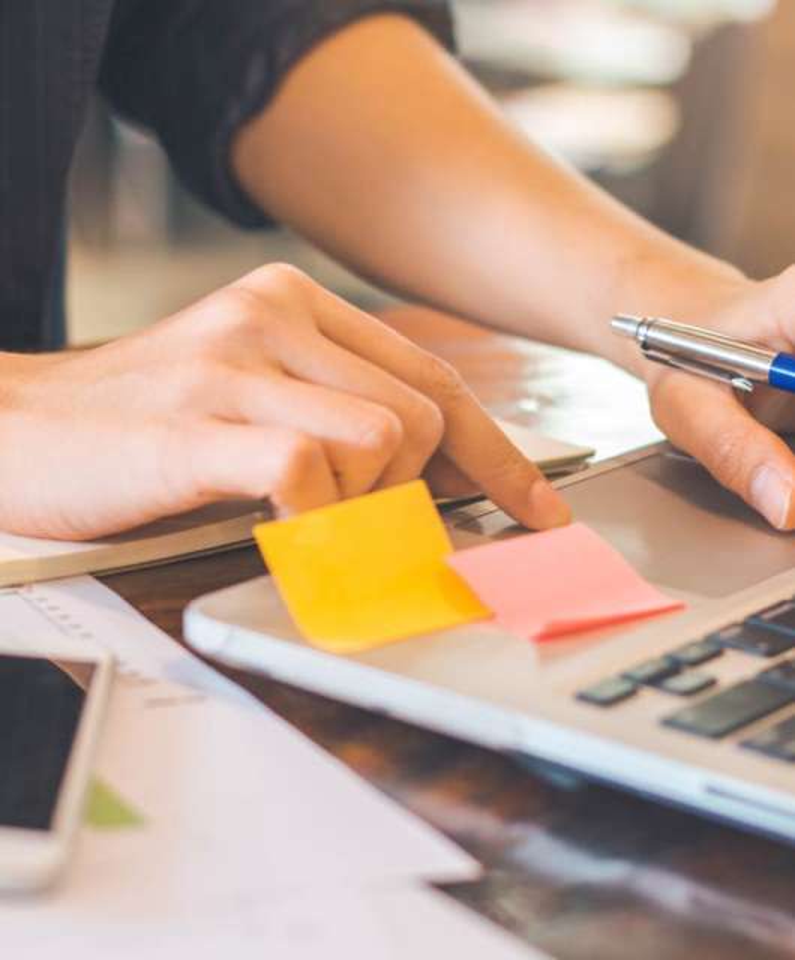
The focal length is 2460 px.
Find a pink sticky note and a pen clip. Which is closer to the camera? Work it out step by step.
Pink sticky note: pixel (558, 584), depth: about 59.5 cm
Pen clip: pixel (701, 369), depth: about 74.0 cm
Depths: 59.5 < 74.0
Answer: pink sticky note
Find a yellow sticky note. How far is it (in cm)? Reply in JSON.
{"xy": [368, 570], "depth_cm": 58.6}
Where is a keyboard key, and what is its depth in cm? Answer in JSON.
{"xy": [731, 710], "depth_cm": 53.0}
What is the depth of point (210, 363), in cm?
63.0
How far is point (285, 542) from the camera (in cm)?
58.5
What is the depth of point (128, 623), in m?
0.622
